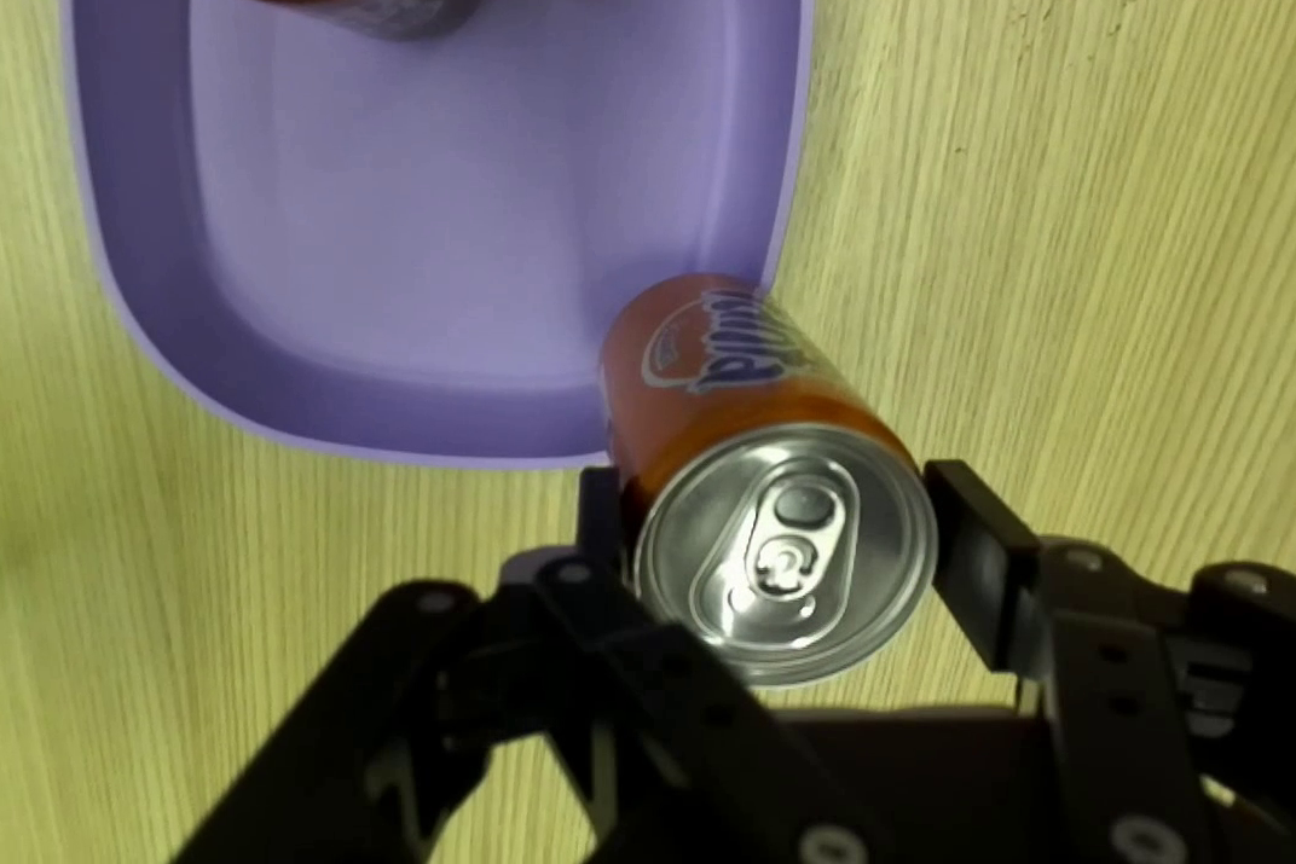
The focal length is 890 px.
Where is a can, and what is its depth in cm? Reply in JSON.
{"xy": [774, 493], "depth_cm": 15.3}
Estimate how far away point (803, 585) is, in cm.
15.8
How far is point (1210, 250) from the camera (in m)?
0.274
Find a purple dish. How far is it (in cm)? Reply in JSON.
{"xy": [392, 213], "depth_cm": 26.1}
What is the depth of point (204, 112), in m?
0.249
